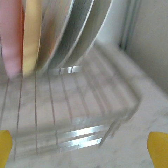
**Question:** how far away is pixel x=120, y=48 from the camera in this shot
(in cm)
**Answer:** It's roughly 54.7 cm from the lens.

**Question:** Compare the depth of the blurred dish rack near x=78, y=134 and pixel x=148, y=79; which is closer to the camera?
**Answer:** It looks like the blurred dish rack near x=78, y=134 is nearer.

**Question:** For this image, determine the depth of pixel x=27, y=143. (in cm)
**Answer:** Depth: 22.4 cm.

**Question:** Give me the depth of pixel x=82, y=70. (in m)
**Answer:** It's 0.390 m away.

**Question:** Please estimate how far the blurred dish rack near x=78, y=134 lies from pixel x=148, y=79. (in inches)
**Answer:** It comes to 9.6 in.

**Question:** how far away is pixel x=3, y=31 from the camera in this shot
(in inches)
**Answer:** It's roughly 8.6 in from the lens.

